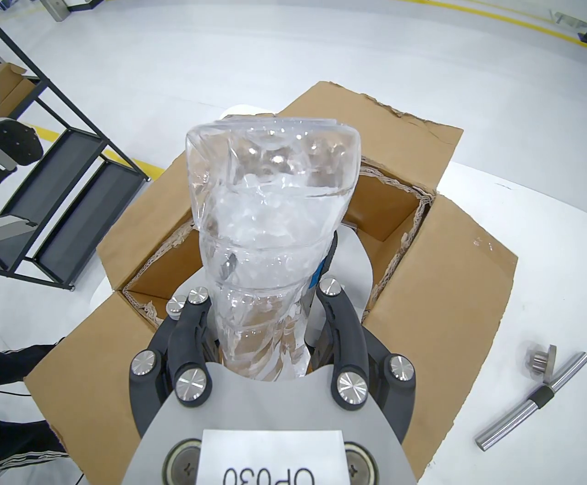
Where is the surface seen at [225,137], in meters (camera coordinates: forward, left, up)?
(0.079, 0.018, 0.036)

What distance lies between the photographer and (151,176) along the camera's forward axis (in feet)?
4.44

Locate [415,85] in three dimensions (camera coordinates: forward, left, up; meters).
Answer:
(1.284, -0.886, 0.957)

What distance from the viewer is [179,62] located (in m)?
1.77

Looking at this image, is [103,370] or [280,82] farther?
[280,82]

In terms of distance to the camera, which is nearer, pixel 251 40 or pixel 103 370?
pixel 103 370

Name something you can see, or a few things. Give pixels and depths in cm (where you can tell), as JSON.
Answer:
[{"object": "rod", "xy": [532, 403]}, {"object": "dark shelf rack", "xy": [59, 192], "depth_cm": 95.1}, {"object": "clear plastic bottle", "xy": [270, 228]}]

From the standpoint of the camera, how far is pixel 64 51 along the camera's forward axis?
225.1 cm

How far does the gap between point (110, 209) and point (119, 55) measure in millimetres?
1806

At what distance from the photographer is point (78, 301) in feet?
3.85

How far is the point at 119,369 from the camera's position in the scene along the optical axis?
0.21 m

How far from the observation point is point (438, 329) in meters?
0.20

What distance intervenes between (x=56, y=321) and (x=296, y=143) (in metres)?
1.66

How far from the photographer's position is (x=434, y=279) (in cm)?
20.7

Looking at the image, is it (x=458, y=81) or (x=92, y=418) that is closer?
(x=92, y=418)

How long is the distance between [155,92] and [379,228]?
2.02 metres

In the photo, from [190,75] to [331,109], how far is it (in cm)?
189.4

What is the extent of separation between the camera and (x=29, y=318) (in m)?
1.18
